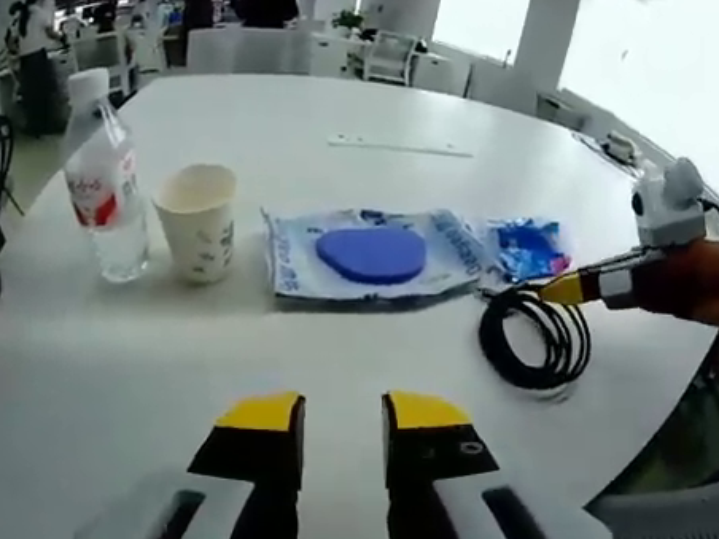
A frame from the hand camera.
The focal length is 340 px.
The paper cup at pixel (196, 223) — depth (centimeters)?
21.1 centimetres
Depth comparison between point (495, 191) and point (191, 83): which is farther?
point (191, 83)
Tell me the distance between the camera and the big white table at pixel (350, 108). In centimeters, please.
70.4 centimetres
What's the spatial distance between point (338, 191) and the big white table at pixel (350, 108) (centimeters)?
39.5 centimetres
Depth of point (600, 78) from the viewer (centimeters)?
187.8 centimetres
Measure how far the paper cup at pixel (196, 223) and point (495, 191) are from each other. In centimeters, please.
46.5 centimetres
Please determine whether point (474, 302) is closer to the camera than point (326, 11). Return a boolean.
true
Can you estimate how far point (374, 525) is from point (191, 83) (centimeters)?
100.1 centimetres
